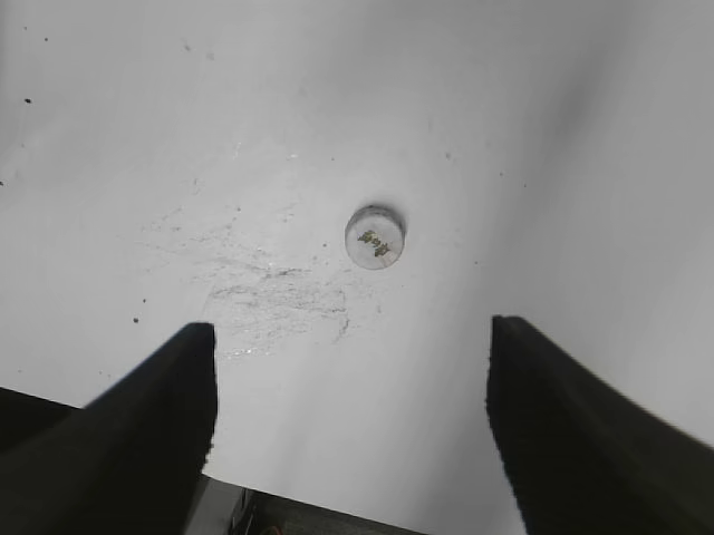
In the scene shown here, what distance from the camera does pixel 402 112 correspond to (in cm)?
25.7

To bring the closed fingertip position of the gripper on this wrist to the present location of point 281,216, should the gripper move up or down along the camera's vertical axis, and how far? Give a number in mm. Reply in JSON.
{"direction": "up", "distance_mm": 41}

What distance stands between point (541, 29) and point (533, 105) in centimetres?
3.2

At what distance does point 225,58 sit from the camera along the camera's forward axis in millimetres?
251

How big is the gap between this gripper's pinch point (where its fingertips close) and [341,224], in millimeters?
161

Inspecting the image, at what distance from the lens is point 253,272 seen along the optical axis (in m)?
0.288

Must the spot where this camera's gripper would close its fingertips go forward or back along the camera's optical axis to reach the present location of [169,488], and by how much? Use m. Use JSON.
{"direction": "back", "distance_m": 0.027}

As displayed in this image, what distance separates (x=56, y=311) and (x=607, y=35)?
307 millimetres

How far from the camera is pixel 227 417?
12.59 inches

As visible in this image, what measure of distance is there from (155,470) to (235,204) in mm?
199

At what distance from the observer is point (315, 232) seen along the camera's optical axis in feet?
0.917

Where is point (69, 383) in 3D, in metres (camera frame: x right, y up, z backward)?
(-0.165, -0.078, -0.314)

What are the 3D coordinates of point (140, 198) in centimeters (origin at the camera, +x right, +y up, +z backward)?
(-11.0, 2.4, -27.6)

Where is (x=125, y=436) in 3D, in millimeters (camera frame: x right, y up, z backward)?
(-32, -26, -76)

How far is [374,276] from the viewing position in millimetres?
287

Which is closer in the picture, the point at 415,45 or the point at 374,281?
the point at 415,45

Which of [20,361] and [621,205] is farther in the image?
[20,361]

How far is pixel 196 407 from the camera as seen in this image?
0.347 feet

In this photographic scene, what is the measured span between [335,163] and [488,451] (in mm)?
192

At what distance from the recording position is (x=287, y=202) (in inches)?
10.80

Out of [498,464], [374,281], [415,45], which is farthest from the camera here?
[498,464]

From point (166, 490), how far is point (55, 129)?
8.97 inches

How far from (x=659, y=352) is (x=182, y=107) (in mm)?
277

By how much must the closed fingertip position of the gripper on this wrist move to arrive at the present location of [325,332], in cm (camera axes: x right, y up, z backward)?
(-1.8, -2.2, -17.8)

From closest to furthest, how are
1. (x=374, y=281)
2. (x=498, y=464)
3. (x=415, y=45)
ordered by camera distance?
(x=415, y=45), (x=374, y=281), (x=498, y=464)

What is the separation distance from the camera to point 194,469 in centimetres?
10.6

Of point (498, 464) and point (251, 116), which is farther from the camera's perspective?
point (498, 464)
